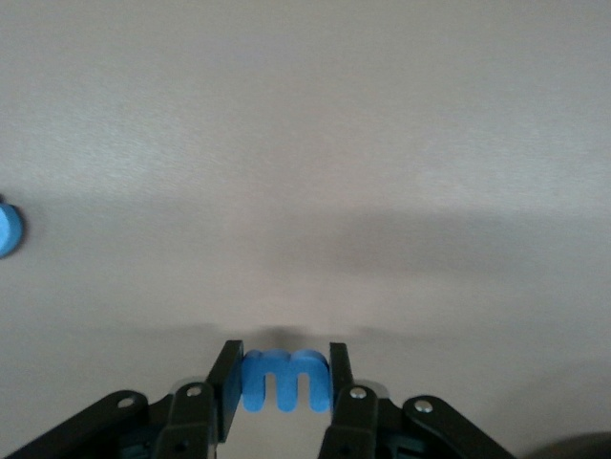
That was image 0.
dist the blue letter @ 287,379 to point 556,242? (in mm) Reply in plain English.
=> Going straight from the blue letter @ 287,379 to point 556,242 covers 148 millimetres.
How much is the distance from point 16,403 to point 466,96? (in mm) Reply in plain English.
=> The straight-line distance between point 16,403 and point 466,96 is 268 millimetres.
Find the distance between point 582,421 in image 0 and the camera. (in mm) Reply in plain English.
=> The depth of point 582,421 in image 0 is 195 millimetres.
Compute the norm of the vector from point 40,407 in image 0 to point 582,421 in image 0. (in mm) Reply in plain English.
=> The estimated distance from point 582,421 in image 0 to point 40,407 in image 0 is 280 millimetres.
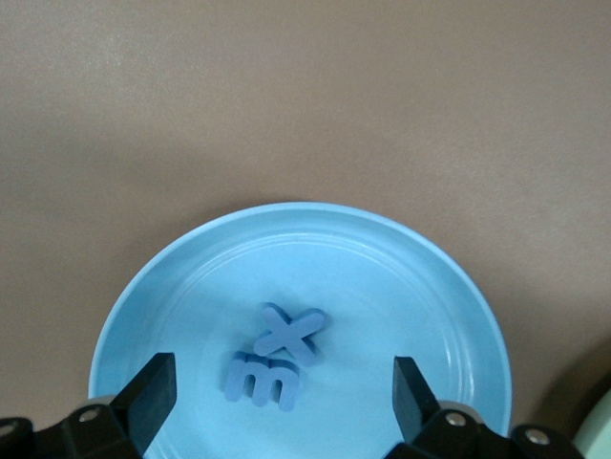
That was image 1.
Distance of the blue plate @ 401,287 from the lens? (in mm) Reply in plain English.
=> The camera sees the blue plate @ 401,287 at a depth of 184 millimetres.
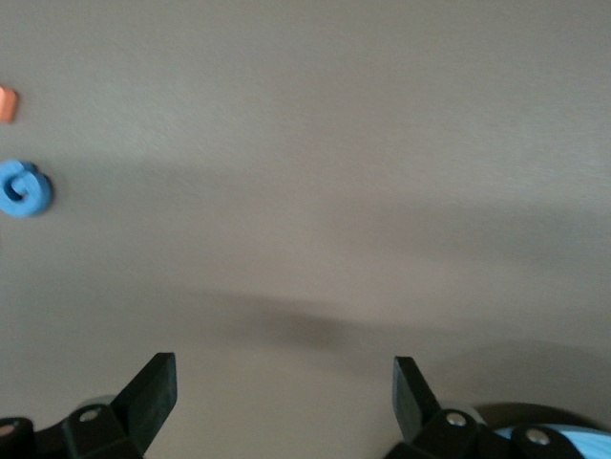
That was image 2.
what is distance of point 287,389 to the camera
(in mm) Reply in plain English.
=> Along the camera's viewing axis, point 287,389 is 234 millimetres out.
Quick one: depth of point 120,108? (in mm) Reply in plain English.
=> The image puts point 120,108 at a depth of 214 millimetres.
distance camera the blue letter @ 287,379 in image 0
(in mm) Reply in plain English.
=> Seen from the camera, the blue letter @ 287,379 in image 0 lies at a depth of 149 millimetres.
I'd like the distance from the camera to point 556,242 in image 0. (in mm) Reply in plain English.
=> Along the camera's viewing axis, point 556,242 in image 0 is 185 millimetres out.
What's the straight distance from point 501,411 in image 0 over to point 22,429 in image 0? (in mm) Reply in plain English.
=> Between point 501,411 in image 0 and point 22,429 in image 0, the distance is 245 millimetres.
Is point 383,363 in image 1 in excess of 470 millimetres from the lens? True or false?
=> false
